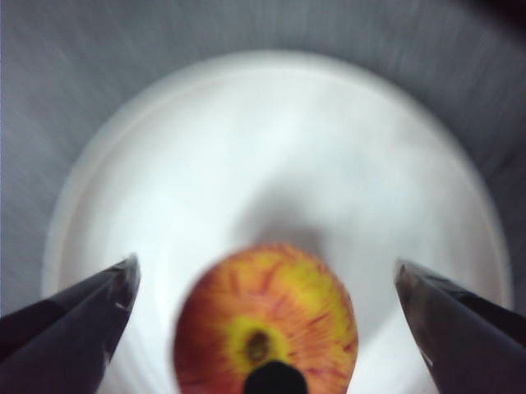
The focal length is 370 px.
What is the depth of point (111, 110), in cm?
20.4
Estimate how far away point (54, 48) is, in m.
0.210
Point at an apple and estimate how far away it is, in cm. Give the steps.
Position in the image: (267, 324)
Edge pixels: (178, 318), (354, 318)
Size in the image = 354 - 178 = 176 px
True size ~ 5.9 cm
Depth = focal length * true size / size in the image = 370 * 5.9 / 176 = 12.4 cm
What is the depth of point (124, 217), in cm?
19.0
